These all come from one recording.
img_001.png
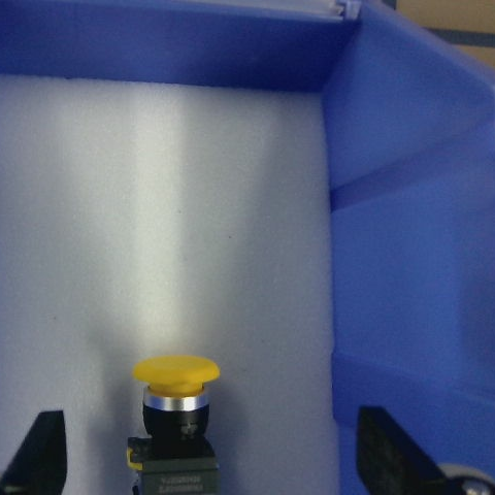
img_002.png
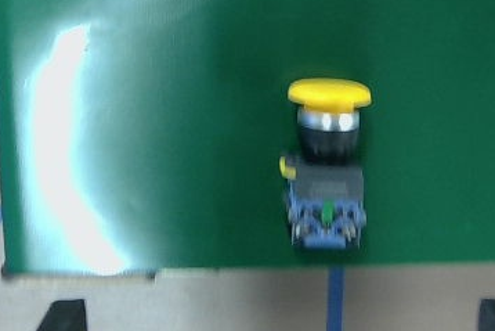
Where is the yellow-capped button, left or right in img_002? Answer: right
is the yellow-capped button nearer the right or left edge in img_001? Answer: left
